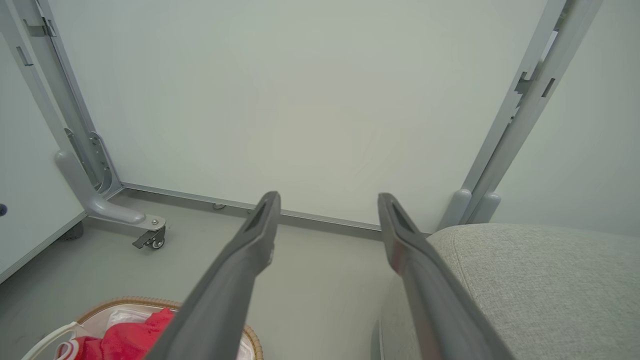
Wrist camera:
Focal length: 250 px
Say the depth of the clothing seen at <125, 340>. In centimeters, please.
The depth is 33.6 cm.
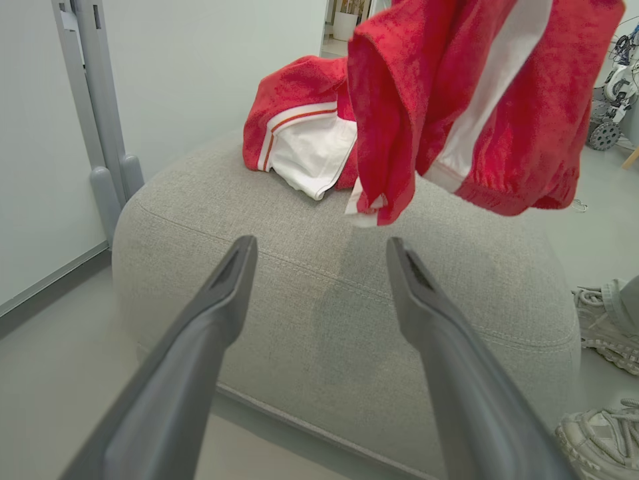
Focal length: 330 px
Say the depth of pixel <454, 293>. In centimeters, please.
The depth is 31.3 cm.
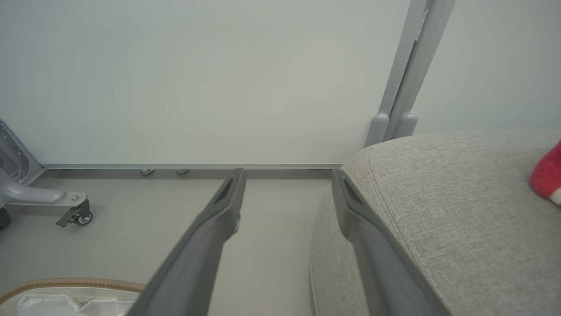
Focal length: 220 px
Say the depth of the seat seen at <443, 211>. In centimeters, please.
The depth is 16.2 cm.
